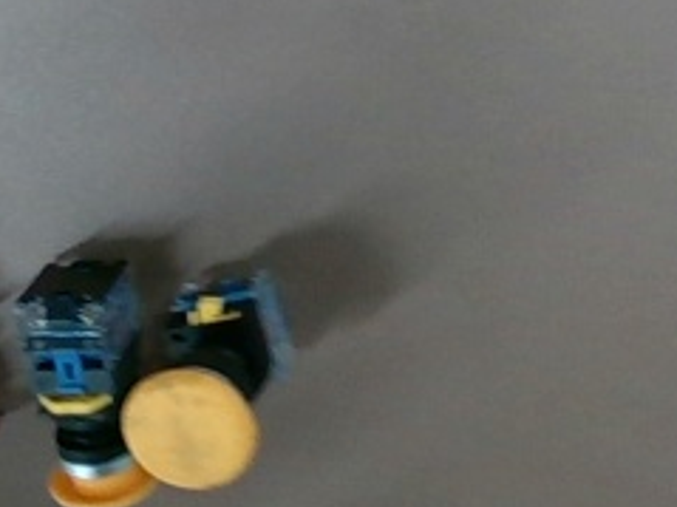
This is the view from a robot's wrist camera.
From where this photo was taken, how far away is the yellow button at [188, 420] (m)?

0.309 meters

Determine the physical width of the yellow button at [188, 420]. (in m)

0.040 meters

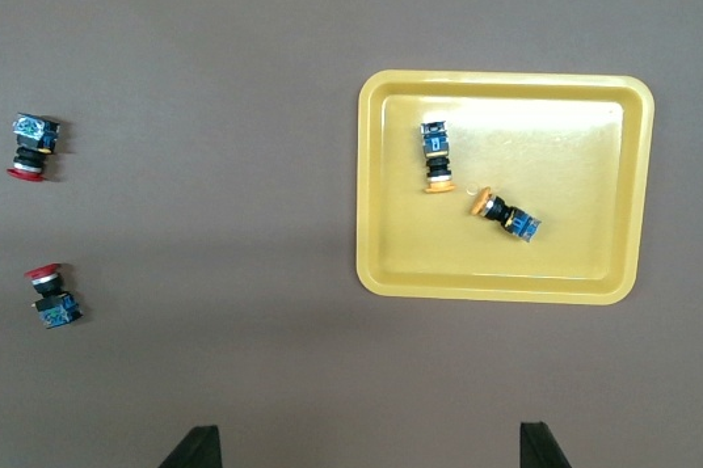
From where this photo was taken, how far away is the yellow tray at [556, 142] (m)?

0.604 meters

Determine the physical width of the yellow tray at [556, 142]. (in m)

0.333 meters

